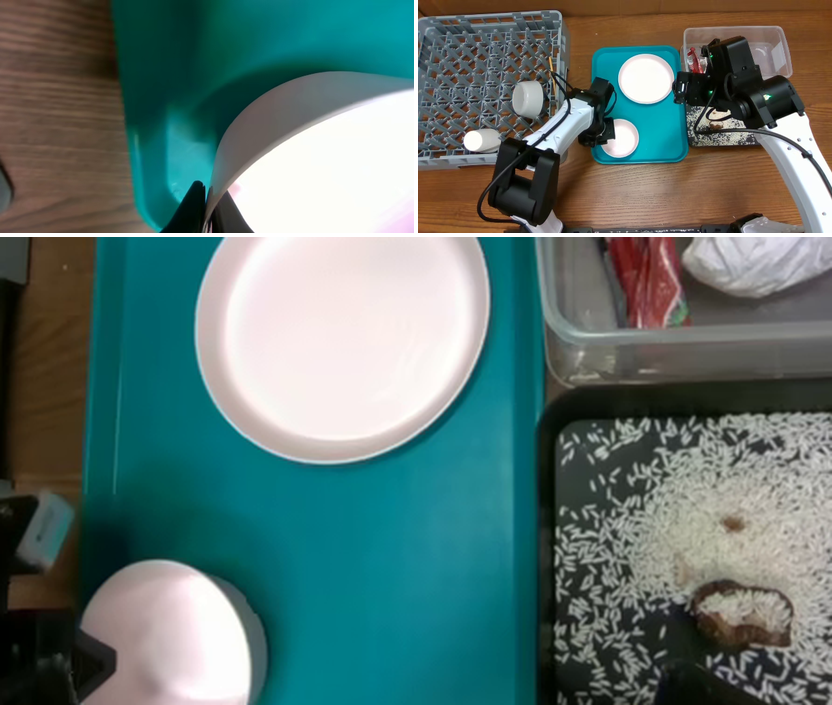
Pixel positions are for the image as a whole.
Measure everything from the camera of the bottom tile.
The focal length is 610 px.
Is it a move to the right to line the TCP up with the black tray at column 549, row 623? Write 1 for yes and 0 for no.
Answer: 1
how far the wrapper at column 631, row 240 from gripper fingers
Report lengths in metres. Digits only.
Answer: 0.316
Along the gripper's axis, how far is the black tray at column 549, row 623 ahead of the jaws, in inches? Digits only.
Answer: 7.6
